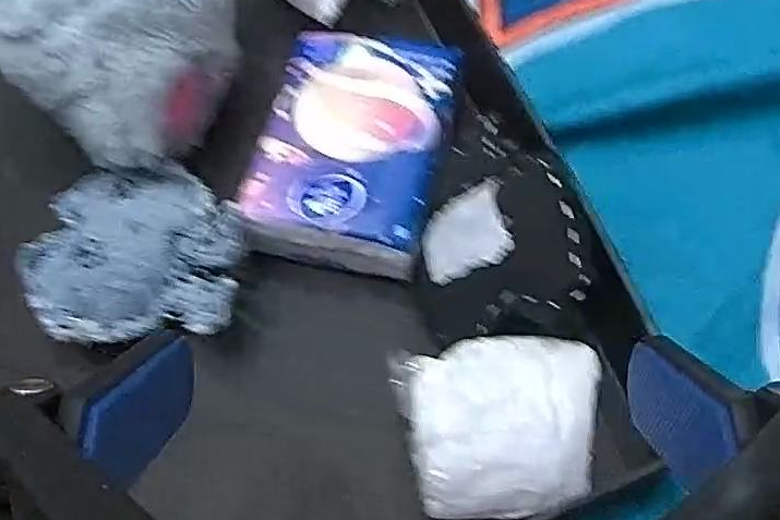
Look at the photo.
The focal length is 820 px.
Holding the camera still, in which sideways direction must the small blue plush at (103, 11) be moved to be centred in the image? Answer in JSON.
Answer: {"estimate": "right"}
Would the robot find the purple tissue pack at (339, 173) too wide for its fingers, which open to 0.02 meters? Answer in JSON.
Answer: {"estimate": true}
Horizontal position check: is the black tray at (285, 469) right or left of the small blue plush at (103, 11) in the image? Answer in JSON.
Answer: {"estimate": "right"}
